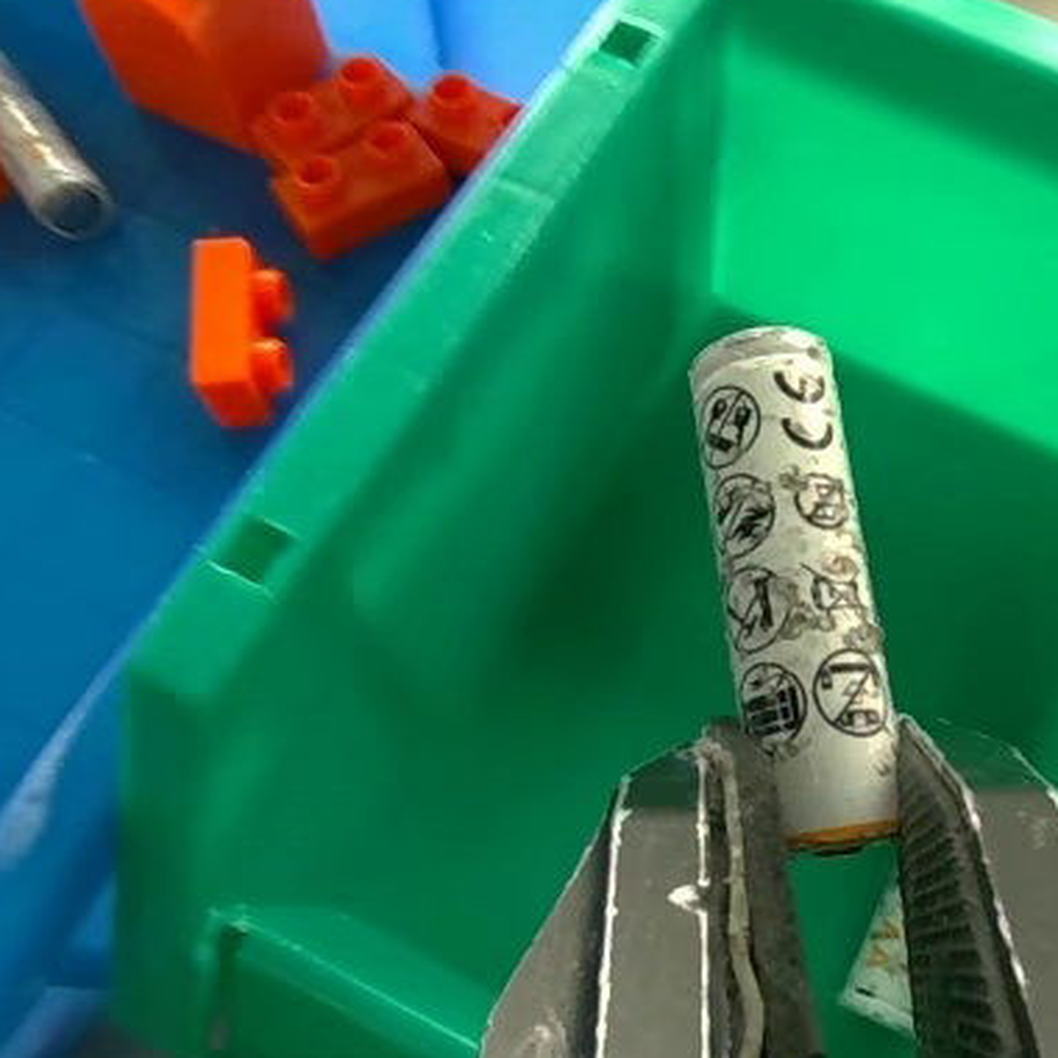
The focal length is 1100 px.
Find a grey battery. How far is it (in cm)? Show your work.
Location: (800, 608)
Opposite edges: (726, 601), (866, 576)
Size in pixels = √((866 - 726)² + (601 - 576)²) = 142 px
True size ≈ 1.3 cm
Depth = focal length · true size / size in pixels = 1100 · 1.3 / 142 = 10.1 cm
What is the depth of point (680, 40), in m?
0.154
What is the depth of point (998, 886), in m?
0.067
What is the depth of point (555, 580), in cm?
19.5
